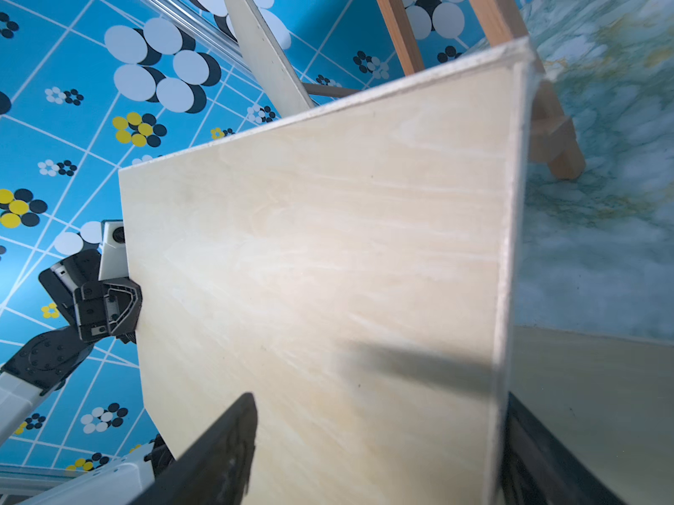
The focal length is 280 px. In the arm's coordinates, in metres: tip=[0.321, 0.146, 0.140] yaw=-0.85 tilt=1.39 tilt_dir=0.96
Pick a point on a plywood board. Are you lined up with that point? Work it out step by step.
Plywood board: at (321, 237)
Where the gripper would land if lowered vertically: (382, 413)
Offset right in the image ≈ 0.012 m, ignoring height (the point only appears left of the landing spot because of the viewpoint)
Offset up in the image ≈ 0.047 m
Image right, in the arm's axes = (cos(yaw), sin(yaw)) = (cos(-0.85), sin(-0.85)) = (0.660, -0.751)
Image up, in the arm's axes = (-sin(yaw), cos(yaw)) = (0.751, 0.660)
Move = offset right × image right + offset up × image up = 0.012 × (0.660, -0.751) + 0.047 × (0.751, 0.660) = (0.043, 0.022) m
New position = tip + move = (0.321, 0.146) + (0.043, 0.022) = (0.364, 0.168) m
Length of the move = √(0.043² + 0.022²) = 0.048 m
Lined up (within 0.02 m)? 0.048 ≥ 0.02, so no
